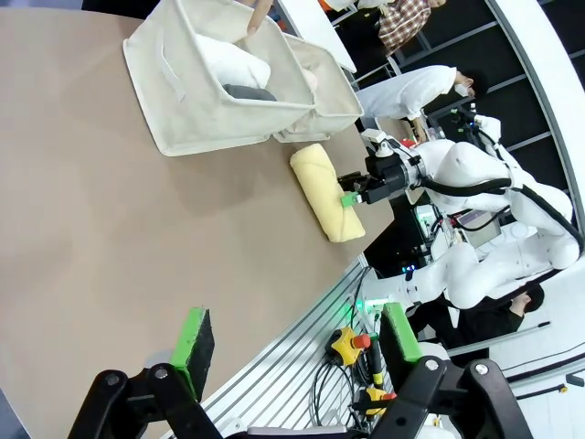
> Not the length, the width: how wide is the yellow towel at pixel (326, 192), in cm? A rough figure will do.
8cm
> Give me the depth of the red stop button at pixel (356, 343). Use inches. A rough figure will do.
32in
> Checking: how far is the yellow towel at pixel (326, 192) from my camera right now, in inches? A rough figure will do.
27in
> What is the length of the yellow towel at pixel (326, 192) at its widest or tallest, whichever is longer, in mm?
217mm
